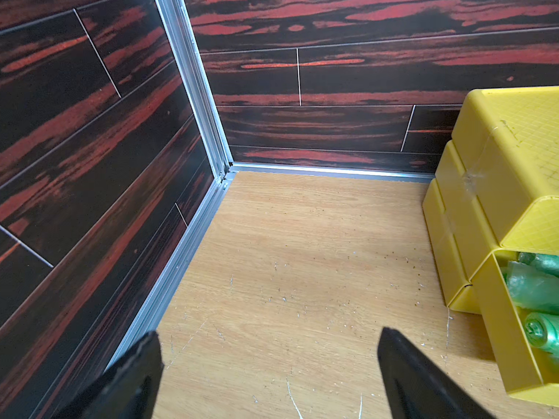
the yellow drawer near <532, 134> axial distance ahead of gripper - 20.4 cm.
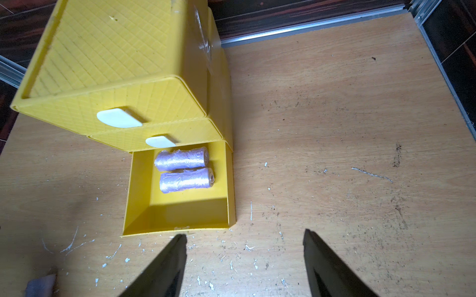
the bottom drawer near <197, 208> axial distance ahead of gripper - 18.2 cm.
